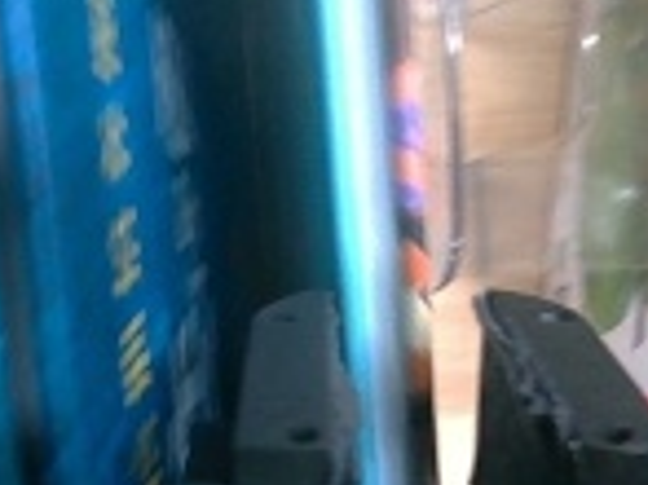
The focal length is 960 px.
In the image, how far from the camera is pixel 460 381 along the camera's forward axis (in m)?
0.391

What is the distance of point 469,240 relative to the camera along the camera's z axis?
0.395 m

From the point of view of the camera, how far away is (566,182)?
380 mm

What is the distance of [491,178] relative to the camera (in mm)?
400

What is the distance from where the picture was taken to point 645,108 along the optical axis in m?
0.316

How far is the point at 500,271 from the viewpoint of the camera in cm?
40.1

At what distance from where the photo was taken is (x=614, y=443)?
0.268 ft

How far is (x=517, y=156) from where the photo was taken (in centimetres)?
40.5

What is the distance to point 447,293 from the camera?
39.1 centimetres
